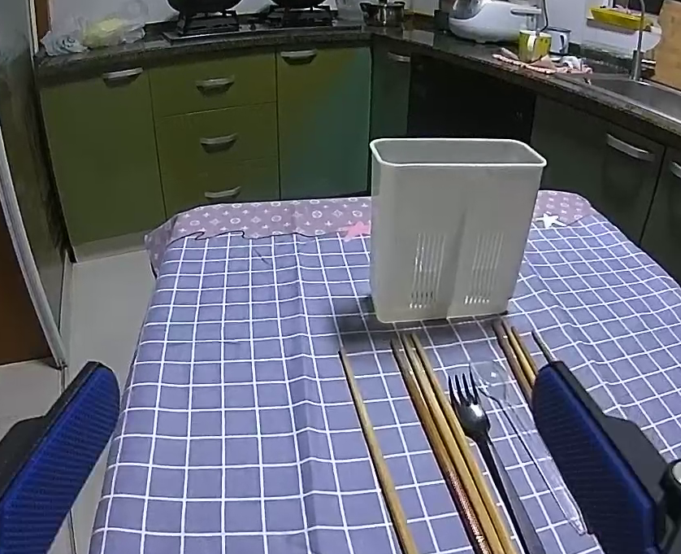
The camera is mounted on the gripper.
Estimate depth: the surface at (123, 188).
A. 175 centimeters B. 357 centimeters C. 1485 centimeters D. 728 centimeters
A

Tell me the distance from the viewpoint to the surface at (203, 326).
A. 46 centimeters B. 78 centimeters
A

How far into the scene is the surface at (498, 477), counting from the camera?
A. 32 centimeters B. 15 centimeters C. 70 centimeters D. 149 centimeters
A

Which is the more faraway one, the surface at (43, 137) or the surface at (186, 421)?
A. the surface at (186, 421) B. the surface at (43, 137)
B

